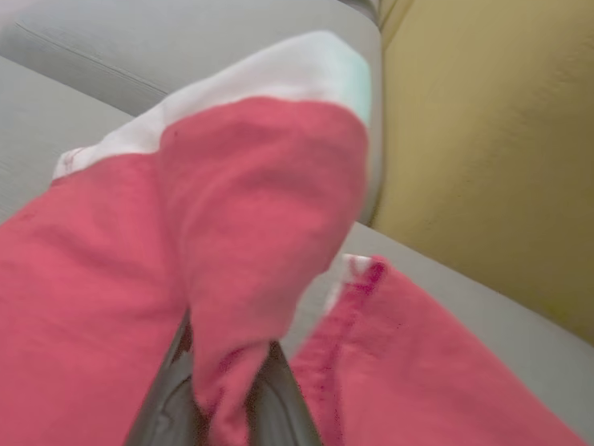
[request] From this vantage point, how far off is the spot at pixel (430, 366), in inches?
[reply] I'd estimate 7.3 in.
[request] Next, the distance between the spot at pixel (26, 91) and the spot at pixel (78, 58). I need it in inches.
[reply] approx 8.4 in
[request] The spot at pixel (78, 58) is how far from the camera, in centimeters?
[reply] The depth is 46.9 cm.
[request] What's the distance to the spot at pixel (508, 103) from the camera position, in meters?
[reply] Somewhere near 0.423 m.
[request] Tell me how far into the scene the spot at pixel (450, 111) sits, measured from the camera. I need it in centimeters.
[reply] Roughly 51.9 cm from the viewpoint.
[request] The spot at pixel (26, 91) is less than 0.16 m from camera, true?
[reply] no
